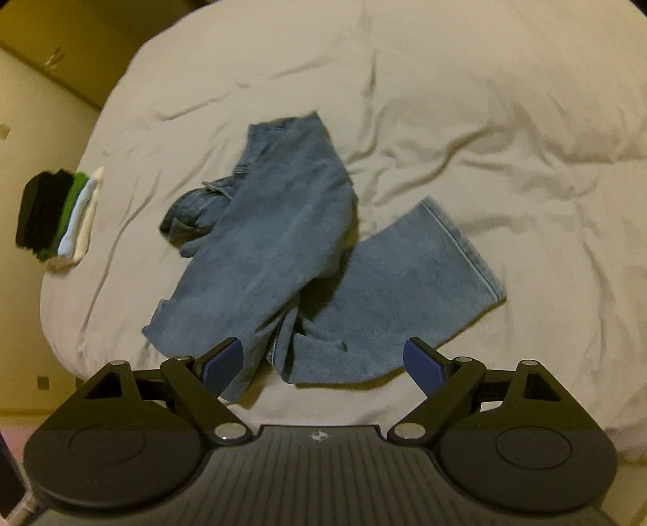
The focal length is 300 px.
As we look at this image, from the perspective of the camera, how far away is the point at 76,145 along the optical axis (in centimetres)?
151.5

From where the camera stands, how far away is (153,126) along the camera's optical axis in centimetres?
71.2

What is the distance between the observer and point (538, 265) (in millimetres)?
287

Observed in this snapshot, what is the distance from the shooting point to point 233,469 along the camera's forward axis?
4.6 cm

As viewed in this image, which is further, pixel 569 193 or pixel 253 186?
pixel 253 186

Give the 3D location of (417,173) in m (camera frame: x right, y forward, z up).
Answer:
(0.141, 0.392, 0.136)

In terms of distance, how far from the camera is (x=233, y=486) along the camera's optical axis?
0.041 m

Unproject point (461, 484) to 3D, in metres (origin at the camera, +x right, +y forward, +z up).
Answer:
(0.026, 0.040, -0.039)

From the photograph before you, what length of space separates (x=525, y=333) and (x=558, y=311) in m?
0.049

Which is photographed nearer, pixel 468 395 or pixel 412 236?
pixel 468 395

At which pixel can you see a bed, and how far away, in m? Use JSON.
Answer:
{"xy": [465, 101], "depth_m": 0.358}

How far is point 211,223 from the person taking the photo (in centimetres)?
49.0

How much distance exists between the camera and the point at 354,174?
0.436 metres

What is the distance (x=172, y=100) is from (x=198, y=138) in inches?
10.91

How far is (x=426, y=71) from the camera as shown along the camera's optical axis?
0.392 metres

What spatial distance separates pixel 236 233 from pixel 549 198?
46.2 cm

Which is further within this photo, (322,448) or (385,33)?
(385,33)

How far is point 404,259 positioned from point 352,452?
314 mm
